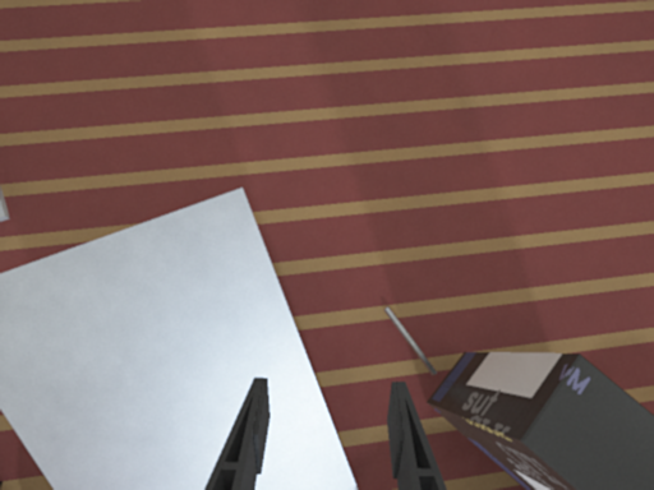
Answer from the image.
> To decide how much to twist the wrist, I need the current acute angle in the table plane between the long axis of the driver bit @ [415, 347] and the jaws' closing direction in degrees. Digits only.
52
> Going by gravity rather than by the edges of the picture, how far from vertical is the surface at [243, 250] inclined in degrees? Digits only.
61
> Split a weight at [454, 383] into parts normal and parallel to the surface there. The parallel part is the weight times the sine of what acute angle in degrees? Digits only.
90
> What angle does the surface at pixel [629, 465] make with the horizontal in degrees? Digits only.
0
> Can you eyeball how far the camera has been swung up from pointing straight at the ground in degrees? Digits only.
14
